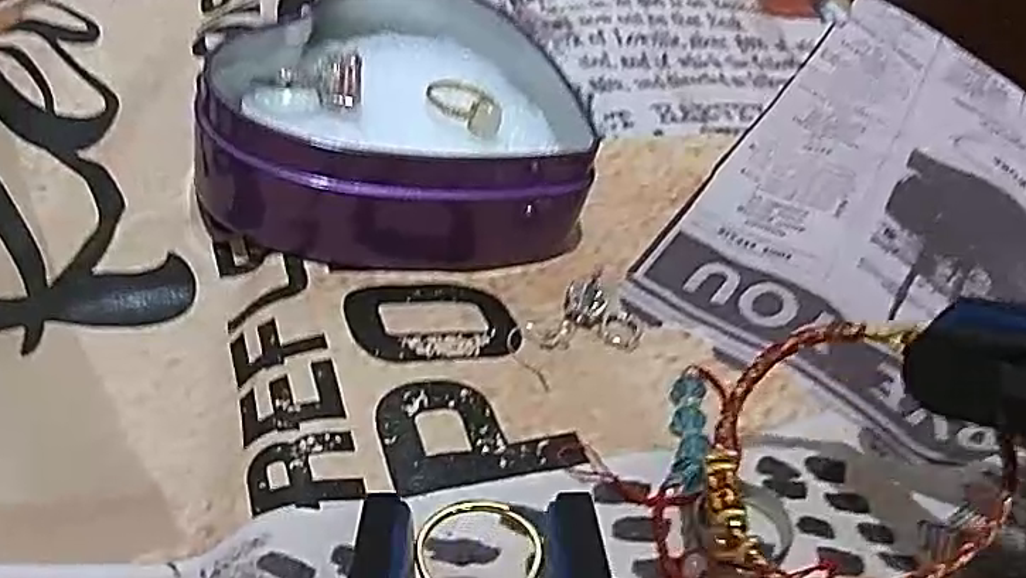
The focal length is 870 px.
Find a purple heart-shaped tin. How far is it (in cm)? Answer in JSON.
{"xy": [391, 214], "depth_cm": 20.3}
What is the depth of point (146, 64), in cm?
27.1
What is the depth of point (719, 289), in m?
0.228
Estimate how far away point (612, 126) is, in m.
0.272
